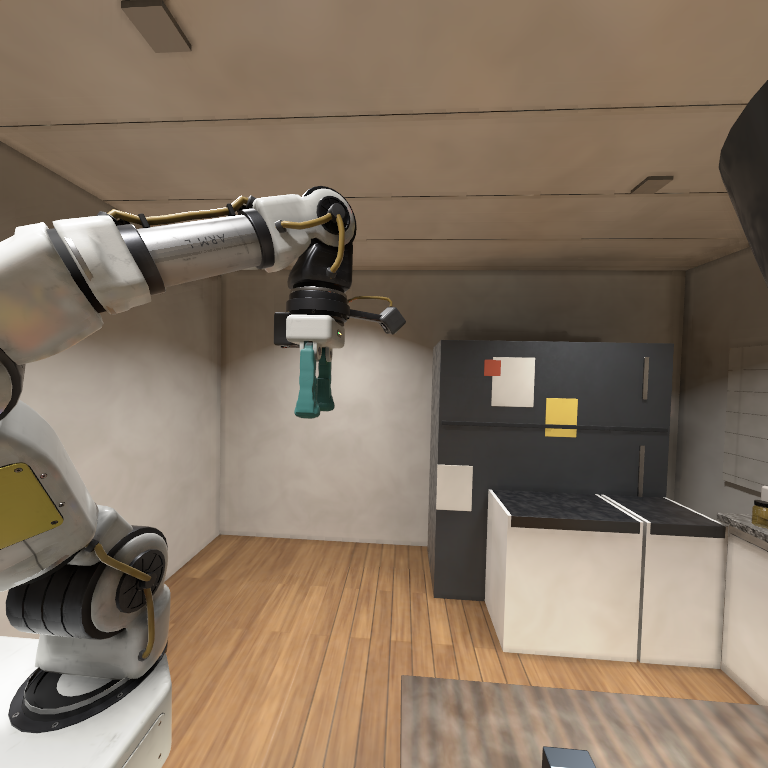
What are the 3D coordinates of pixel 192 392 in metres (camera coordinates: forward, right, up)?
(2.688, -1.686, -0.075)

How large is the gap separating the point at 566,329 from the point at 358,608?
293.0 cm

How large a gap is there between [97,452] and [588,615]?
3.128m

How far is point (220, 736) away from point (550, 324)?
351.2 centimetres

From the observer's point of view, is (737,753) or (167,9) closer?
(737,753)

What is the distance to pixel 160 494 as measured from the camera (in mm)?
2358

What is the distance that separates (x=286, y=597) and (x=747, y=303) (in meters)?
4.087

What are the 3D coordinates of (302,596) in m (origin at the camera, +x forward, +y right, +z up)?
(2.298, -0.613, -1.599)

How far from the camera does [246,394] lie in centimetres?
308.6

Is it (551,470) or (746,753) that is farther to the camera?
(551,470)

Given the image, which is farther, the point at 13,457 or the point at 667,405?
the point at 667,405

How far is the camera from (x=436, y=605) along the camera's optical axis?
88.16 inches

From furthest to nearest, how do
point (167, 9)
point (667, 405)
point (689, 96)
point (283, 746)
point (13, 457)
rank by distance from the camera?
point (667, 405), point (283, 746), point (689, 96), point (167, 9), point (13, 457)

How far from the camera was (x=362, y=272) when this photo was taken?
297.8 centimetres

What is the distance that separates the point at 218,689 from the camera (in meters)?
1.612

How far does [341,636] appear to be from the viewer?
1.956 m

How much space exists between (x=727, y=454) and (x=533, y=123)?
283.8 centimetres

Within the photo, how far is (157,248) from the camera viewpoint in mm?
238

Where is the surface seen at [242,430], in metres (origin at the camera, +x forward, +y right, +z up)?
(3.099, -1.436, -0.472)

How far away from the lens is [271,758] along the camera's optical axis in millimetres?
1329

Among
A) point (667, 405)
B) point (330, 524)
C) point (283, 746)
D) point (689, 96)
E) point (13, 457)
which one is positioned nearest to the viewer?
point (13, 457)

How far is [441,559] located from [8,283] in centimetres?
261.2

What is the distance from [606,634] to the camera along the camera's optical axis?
1.828 meters
